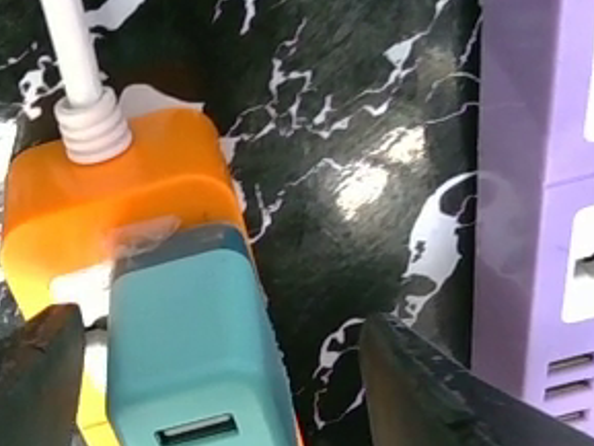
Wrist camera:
Camera-to-teal plug located at (200, 389) range? Reply in plain English. Roughly 120 millimetres.
Along the viewing direction, how far away is the point at (303, 237)? Reply in plain English. 202 millimetres or so.
Is the point at (512, 87) nearer than 300 millimetres to the camera or not? yes
Could you estimate how far the point at (377, 146) is from the camera? Reply in plain English. It's about 193 millimetres away.
What distance separates the point at (416, 410) from the camera? Reply in plain English. About 108 millimetres.
Say how far the point at (315, 381) is from the teal plug located at (200, 389). Reply in plain English. Somewhere around 113 millimetres.
Distance from camera to the point at (95, 286): does it exceed 80 millimetres? yes
Distance of the point at (163, 368) from the lens? Reply in plain English. Roughly 122 millimetres from the viewpoint.
